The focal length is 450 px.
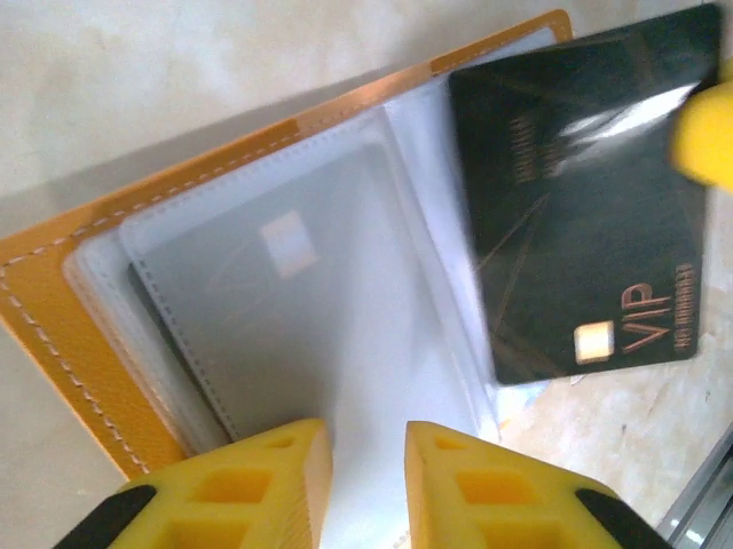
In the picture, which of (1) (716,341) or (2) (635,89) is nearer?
(2) (635,89)

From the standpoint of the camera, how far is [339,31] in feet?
0.33

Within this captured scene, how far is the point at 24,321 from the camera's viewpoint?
72mm

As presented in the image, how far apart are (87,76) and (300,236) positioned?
0.150 feet

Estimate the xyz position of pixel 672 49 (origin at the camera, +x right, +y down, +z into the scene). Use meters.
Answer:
(0.062, -0.045, 0.088)

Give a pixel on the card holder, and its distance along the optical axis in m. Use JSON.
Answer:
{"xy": [52, 344], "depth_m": 0.074}

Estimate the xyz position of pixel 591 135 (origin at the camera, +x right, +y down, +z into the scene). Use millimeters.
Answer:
(50, -31, 96)

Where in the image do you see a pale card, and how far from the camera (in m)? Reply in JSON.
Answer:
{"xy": [276, 297], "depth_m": 0.089}

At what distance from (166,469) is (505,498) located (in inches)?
2.10

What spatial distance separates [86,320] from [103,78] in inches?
1.65

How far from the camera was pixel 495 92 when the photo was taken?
97 mm

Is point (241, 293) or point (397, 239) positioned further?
point (397, 239)

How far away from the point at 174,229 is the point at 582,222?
3.46 inches

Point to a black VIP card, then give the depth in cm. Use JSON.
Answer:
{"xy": [573, 206], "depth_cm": 10.3}

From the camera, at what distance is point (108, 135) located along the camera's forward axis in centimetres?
7.8

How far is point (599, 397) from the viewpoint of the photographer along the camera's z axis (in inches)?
6.66

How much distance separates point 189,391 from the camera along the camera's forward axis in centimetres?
8.2

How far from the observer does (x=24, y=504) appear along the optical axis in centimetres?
7.4

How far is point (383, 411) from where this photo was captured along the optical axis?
108 millimetres

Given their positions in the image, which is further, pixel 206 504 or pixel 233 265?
pixel 233 265
